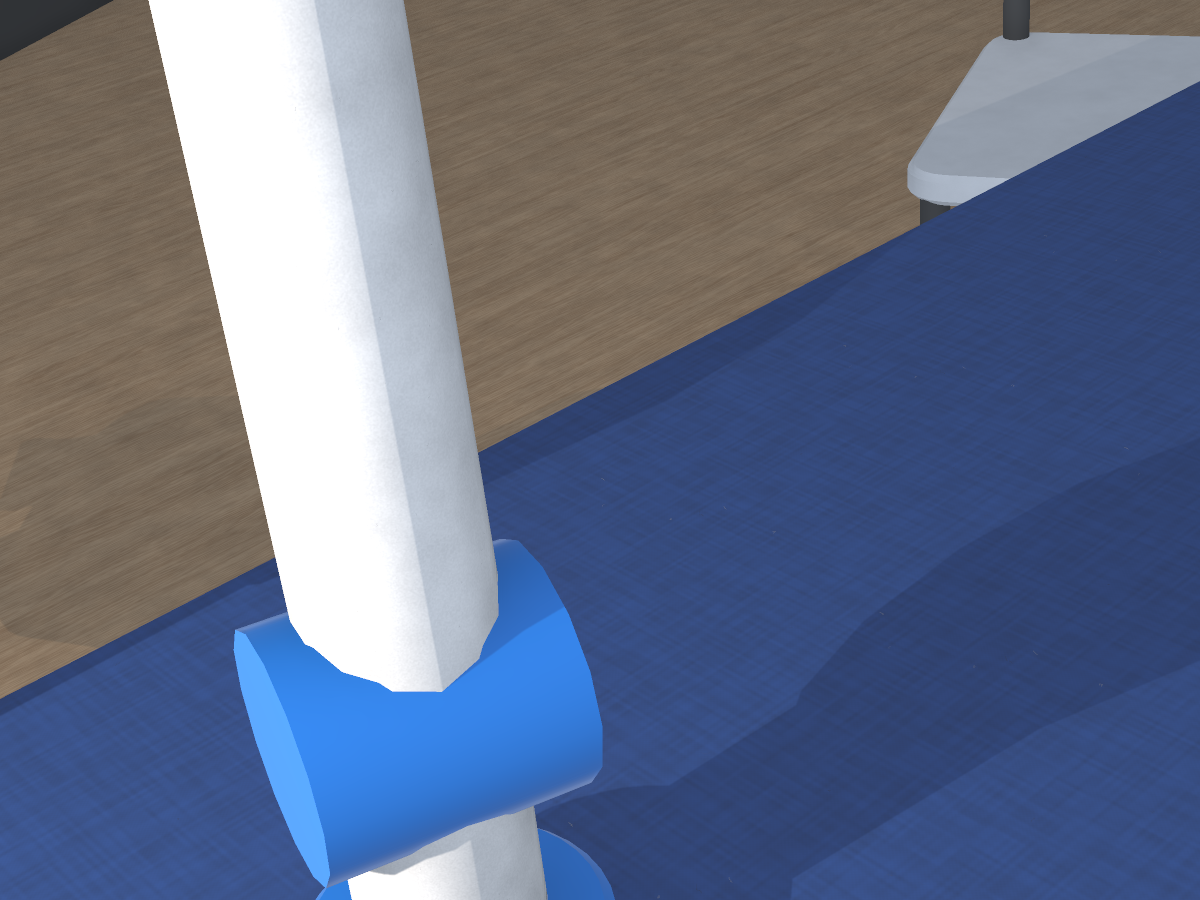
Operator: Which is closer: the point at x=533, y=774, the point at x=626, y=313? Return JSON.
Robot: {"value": "point at x=533, y=774"}
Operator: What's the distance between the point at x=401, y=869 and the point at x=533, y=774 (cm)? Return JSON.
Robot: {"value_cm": 5.7}
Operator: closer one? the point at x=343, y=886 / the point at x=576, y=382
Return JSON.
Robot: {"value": "point at x=343, y=886"}
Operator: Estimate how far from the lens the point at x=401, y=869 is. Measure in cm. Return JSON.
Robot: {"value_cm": 61.8}
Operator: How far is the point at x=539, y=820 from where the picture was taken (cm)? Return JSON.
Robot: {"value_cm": 76.7}
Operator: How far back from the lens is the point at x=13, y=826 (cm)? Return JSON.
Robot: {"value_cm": 79.6}
